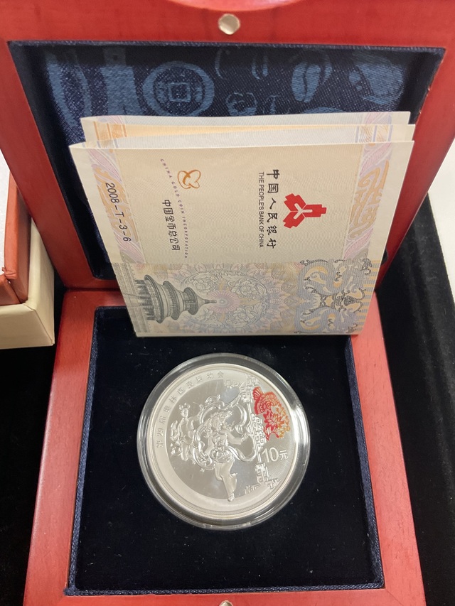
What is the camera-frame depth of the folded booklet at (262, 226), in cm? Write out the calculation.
Edges: (69, 148), (412, 146)
True span across the view: about 8.6 cm
Span in the image = sqrt((412 - 69)^2 + (148 - 146)^2) = 343 px
Focal length: about 510 px
Depth = focal length * true span / span in the image = 510 * 8.6 / 343 = 12.8 cm
